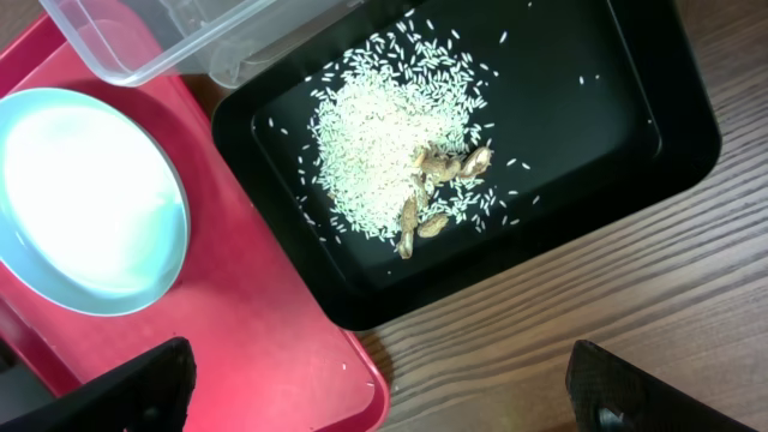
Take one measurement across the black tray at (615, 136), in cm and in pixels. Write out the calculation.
Real span ≈ 27.4 cm
Edge pixels: (262, 213), (680, 27)
Span in pixels = √((680 - 262)² + (213 - 27)²) = 458 px
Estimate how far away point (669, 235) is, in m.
0.278
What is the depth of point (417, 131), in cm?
27.3
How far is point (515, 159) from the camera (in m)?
0.272
